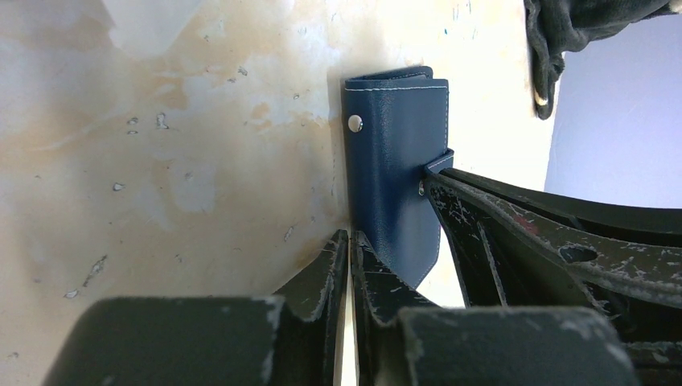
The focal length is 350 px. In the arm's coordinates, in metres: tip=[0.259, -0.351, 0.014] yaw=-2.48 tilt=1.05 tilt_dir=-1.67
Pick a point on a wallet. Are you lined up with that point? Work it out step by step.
Wallet: at (394, 100)
Spot straight below the gripper: (346, 238)
Gap right in the picture ≈ 0.013 m
Gap up in the picture ≈ 0.058 m
Picture right, in the arm's axes = (cos(yaw), sin(yaw)) = (cos(-2.48), sin(-2.48)) = (-0.789, -0.614)
Picture up, in the arm's axes = (-sin(yaw), cos(yaw)) = (0.614, -0.789)
Move = gap right × picture right + gap up × picture up = 0.013 × (-0.789, -0.614) + 0.058 × (0.614, -0.789) = (0.025, -0.054) m
New position = tip + move = (0.259, -0.351) + (0.025, -0.054) = (0.284, -0.405) m
Length of the move = √(0.025² + (-0.054)²) = 0.060 m
Lined up (within 0.02 m)? 0.060 ≥ 0.02, so no
